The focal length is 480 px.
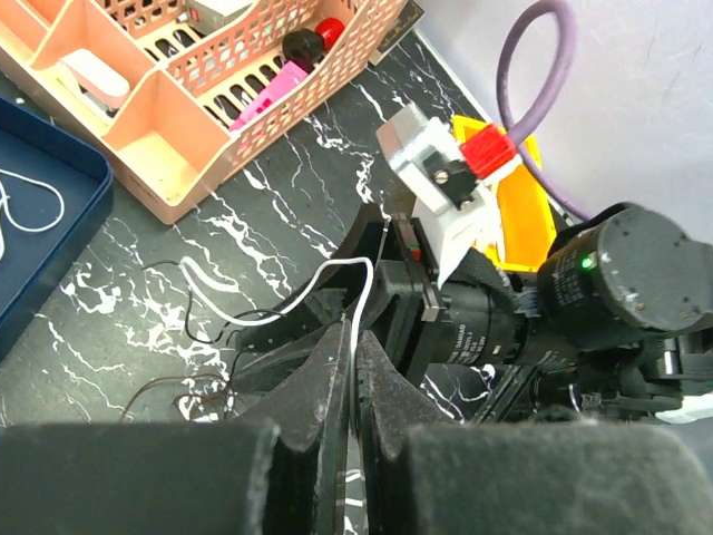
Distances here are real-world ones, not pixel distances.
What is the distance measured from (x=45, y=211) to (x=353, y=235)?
287mm

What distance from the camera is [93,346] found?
383mm

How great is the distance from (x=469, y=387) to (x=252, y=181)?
0.32 m

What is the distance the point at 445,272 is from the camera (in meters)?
0.23

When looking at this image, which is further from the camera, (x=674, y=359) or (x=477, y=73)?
(x=477, y=73)

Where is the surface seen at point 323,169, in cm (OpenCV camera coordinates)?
(-3.6, -10.7, 53.1)

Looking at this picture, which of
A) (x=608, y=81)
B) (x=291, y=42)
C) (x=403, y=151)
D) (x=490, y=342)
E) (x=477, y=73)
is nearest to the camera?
(x=403, y=151)

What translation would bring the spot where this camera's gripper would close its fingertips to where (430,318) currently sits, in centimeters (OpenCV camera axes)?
(3.6, 0.4, 7.2)

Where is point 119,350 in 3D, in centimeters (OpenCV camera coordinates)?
(-19.2, 6.7, 39.0)

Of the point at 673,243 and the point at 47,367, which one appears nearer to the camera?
the point at 673,243

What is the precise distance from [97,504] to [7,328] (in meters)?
0.38

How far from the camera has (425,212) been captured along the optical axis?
23.9cm

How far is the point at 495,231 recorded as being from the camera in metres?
0.59

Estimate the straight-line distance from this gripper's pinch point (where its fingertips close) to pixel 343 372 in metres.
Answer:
0.05

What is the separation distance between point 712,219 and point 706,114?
13.7cm

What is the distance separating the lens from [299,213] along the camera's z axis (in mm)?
500

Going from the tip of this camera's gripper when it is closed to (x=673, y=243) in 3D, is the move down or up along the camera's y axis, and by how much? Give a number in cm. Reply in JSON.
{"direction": "up", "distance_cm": 3.0}

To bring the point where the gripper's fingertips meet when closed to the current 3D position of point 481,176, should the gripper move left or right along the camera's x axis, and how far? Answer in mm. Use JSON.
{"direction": "right", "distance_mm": 56}

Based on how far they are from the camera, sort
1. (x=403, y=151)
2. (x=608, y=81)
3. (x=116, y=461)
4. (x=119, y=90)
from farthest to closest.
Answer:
(x=608, y=81) > (x=119, y=90) > (x=403, y=151) > (x=116, y=461)

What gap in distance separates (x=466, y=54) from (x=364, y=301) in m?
0.58

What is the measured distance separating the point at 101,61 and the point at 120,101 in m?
0.04

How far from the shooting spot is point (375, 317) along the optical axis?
0.742ft

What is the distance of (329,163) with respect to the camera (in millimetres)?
536

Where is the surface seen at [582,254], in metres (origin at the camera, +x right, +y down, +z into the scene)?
(0.101, -0.006, 0.214)

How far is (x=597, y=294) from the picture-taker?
0.21 meters

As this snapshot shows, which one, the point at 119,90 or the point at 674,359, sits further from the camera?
the point at 119,90

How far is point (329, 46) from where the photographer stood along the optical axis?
55.2 centimetres
